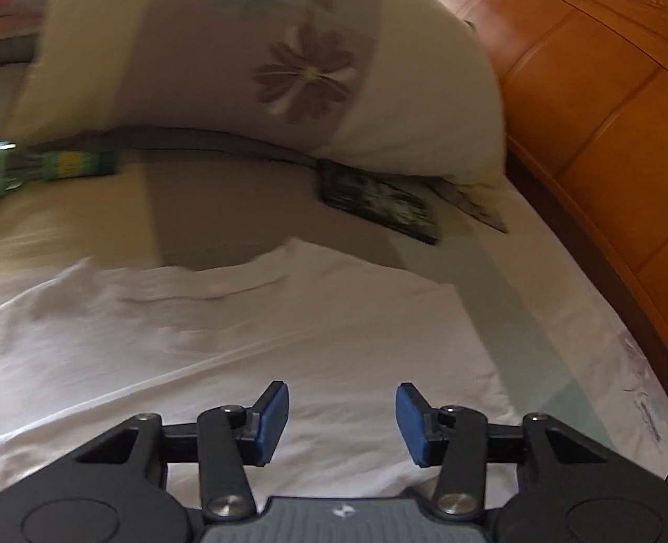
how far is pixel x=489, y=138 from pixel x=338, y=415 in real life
Roughly 0.439 meters in a straight line.
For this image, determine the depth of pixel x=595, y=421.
About 0.362 meters.
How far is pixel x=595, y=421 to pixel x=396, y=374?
Around 0.289 meters.
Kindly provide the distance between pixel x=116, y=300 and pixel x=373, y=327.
About 0.200 meters.
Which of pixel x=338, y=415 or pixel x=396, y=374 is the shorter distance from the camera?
Pixel x=338, y=415 is closer to the camera.
